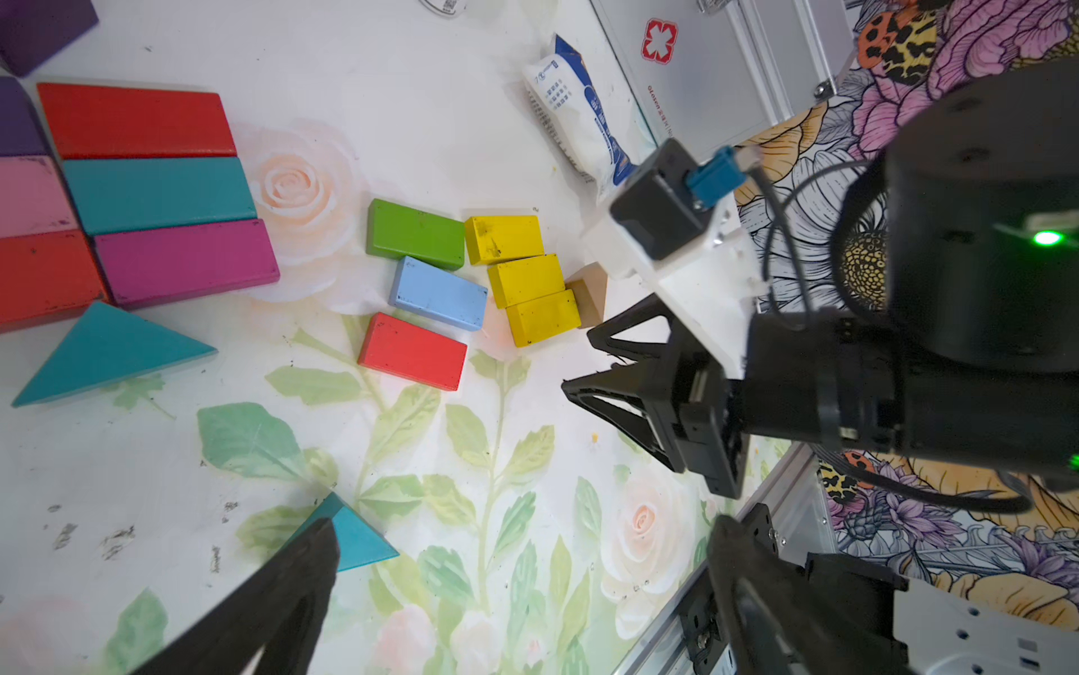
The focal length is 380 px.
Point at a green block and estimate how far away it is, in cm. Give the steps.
Position in the image: (413, 233)
Edge pixels: (369, 225), (464, 245)
Span in the image = sqrt((464 - 369)^2 + (245 - 225)^2) = 97 px
True span ≈ 6.1 cm
Distance from the camera = focal length * true span / span in the image = 380 * 6.1 / 97 = 23.9 cm
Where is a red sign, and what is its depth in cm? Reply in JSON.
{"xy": [661, 34], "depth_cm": 38.1}
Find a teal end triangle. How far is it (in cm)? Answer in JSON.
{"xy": [114, 347], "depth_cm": 14.6}
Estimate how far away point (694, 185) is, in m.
0.141
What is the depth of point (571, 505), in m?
0.304
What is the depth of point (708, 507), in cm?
41.5
